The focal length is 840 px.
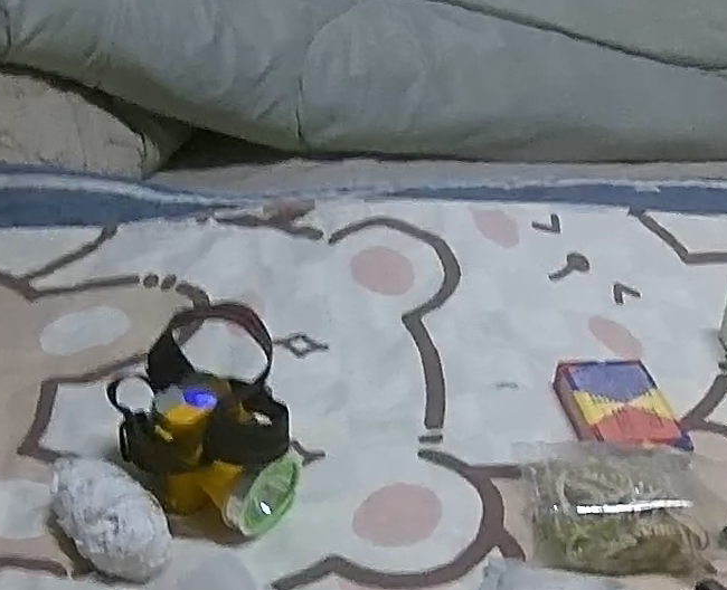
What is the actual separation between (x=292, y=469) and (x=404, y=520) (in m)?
0.064

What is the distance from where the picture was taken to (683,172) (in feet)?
2.684

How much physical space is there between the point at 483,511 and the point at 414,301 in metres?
0.193

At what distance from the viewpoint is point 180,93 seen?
75.6 centimetres

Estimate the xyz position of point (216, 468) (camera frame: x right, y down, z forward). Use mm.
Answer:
(-73, 86, 403)

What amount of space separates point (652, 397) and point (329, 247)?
0.859ft

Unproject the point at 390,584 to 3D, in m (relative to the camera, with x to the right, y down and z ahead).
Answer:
(0.014, 0.138, 0.382)

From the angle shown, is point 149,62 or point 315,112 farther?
point 315,112

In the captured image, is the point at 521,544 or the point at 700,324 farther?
the point at 700,324

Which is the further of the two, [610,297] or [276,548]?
[610,297]

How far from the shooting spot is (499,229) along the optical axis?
2.094ft

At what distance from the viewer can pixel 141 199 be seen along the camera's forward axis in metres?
0.692

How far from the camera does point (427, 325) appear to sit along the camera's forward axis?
0.565 m

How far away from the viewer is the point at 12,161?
677 millimetres

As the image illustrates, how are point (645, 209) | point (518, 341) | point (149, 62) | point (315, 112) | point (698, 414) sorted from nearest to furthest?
point (698, 414) → point (518, 341) → point (645, 209) → point (149, 62) → point (315, 112)

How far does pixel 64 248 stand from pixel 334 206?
216 millimetres

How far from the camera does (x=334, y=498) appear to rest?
0.437 meters

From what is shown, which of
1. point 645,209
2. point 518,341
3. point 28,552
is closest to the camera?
point 28,552

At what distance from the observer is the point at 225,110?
77.5 centimetres

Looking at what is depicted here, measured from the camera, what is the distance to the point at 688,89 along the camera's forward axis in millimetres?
833

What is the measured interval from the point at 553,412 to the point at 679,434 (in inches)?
3.13

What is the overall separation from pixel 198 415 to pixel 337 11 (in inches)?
22.32

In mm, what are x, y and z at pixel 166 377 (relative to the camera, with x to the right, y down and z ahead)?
(-103, 42, 427)
